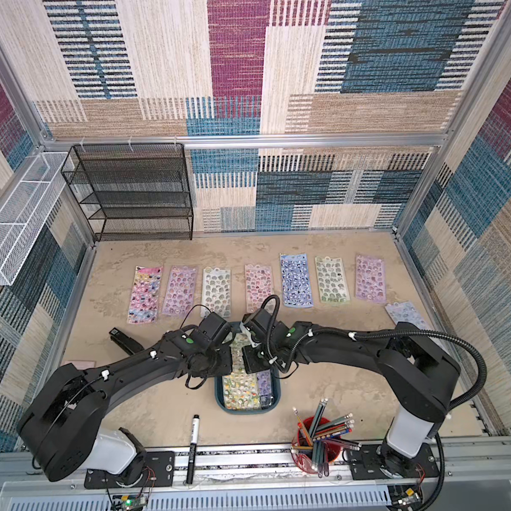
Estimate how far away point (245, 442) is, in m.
0.794
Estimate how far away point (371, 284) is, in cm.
107.6
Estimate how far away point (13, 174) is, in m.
0.839
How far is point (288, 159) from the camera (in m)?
1.040
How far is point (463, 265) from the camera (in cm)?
93.4
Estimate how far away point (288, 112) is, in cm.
91.0
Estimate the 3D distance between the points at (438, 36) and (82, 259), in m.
1.261
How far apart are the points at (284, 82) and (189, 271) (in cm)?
63.5
